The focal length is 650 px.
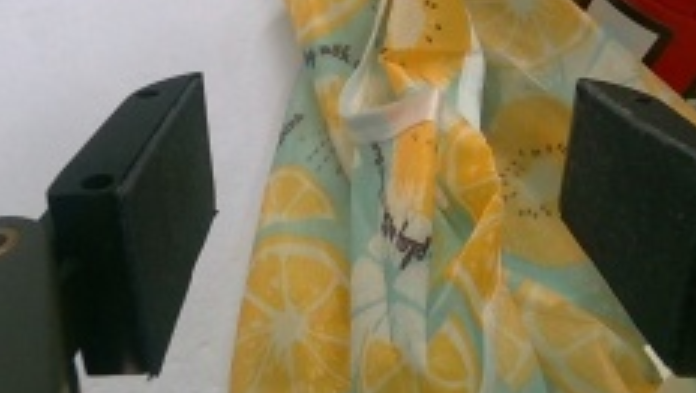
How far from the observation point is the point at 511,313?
0.148m

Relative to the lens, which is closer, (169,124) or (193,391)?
(169,124)

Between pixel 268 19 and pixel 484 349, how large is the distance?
0.151m

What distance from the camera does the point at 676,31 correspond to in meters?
0.159

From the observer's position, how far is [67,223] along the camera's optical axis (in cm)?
7.5

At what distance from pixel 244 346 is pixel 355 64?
80mm

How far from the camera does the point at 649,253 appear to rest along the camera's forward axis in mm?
89

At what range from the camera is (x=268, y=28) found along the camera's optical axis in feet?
0.741

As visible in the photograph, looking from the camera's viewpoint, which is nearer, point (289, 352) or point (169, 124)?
point (169, 124)

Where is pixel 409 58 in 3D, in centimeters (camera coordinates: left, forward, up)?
(-1.6, 16.4, 3.5)

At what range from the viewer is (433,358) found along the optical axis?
4.53 inches

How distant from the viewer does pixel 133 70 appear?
211 mm

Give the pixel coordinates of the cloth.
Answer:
(415, 187)

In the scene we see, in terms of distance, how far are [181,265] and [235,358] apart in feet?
0.215

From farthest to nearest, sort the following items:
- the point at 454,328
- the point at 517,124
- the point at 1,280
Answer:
1. the point at 517,124
2. the point at 454,328
3. the point at 1,280

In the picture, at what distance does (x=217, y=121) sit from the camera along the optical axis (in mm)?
204

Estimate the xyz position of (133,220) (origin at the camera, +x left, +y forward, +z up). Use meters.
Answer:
(0.025, 0.076, -0.003)
